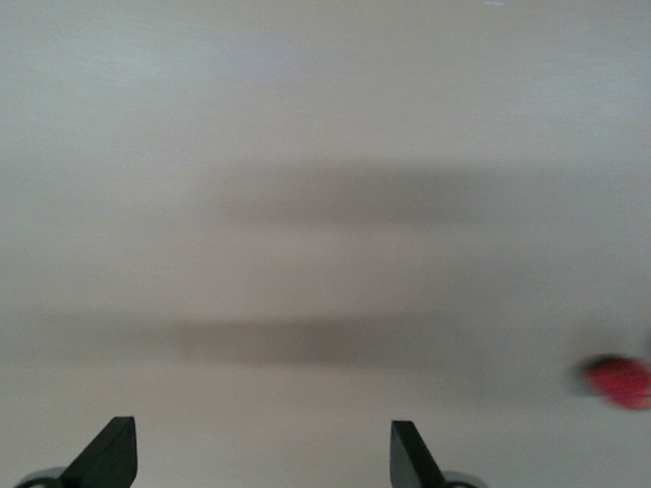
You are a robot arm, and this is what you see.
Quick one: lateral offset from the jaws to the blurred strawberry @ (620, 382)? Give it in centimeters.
right 20.4
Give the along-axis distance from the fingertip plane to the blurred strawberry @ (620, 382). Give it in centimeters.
8.7
